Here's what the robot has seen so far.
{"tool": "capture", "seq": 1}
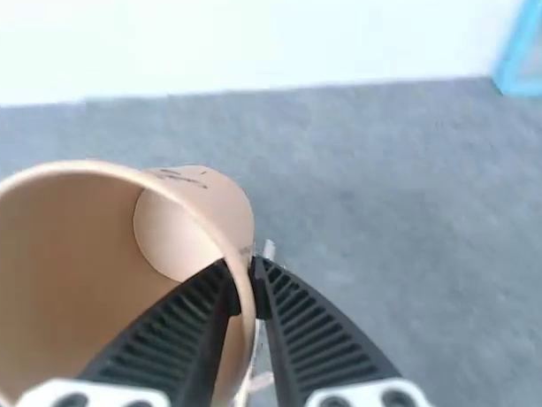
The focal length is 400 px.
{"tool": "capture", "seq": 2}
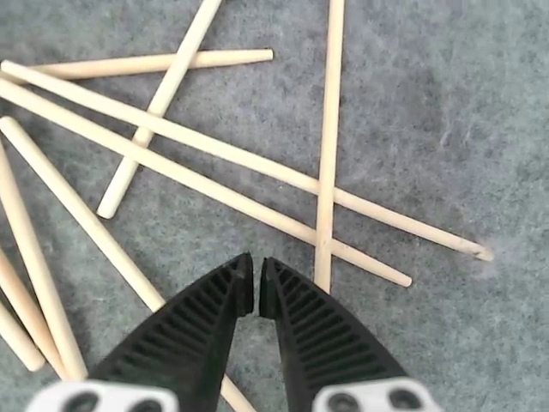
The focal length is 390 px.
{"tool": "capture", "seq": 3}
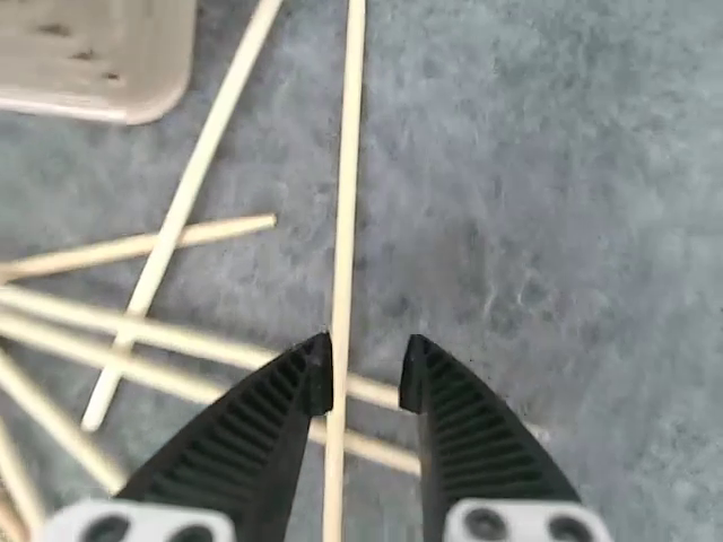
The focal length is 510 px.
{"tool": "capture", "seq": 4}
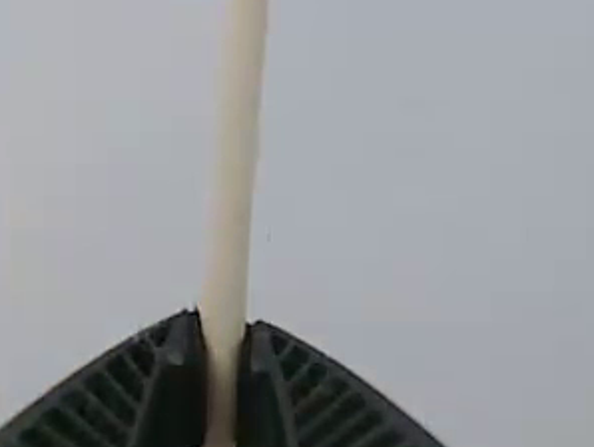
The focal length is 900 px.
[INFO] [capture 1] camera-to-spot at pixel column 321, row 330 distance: 0.096 m
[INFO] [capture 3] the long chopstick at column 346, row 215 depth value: 0.171 m
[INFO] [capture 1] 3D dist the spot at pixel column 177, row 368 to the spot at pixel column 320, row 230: 0.325 m
